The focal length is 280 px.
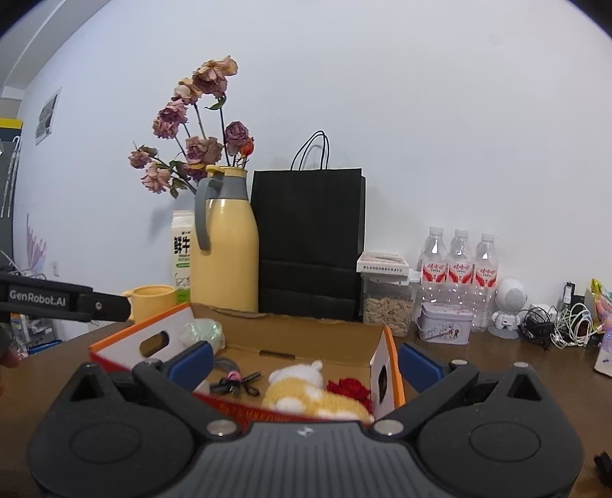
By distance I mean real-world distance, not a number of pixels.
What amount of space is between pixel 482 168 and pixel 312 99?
45.5 cm

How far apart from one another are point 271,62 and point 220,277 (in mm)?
632

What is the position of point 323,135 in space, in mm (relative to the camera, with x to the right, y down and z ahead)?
(41, -339, 628)

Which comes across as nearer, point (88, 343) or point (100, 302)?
point (100, 302)

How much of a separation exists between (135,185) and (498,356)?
115.8 cm

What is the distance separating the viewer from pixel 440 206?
23.29 inches

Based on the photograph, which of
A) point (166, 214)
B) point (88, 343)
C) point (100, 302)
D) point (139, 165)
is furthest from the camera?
point (166, 214)

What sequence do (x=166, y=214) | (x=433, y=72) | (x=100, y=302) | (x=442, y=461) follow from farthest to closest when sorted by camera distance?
(x=166, y=214), (x=433, y=72), (x=100, y=302), (x=442, y=461)

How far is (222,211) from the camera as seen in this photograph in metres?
0.486

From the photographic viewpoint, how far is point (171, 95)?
754 millimetres

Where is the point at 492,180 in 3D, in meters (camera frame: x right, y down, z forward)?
(0.441, -0.227, 0.539)

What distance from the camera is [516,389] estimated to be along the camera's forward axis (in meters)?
0.070

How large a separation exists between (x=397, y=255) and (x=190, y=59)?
3.065 feet

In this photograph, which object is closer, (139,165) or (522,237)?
(522,237)

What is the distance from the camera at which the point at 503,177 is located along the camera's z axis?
52.9cm

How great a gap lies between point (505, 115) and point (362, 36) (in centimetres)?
42.8

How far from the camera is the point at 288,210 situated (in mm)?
596

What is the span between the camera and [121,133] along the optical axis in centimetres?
84.5

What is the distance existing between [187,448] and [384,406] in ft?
0.786

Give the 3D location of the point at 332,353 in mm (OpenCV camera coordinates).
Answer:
(40, 115, 419)

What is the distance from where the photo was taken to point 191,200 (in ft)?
2.571

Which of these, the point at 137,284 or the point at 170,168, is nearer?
the point at 170,168

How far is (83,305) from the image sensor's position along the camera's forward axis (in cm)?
13.3
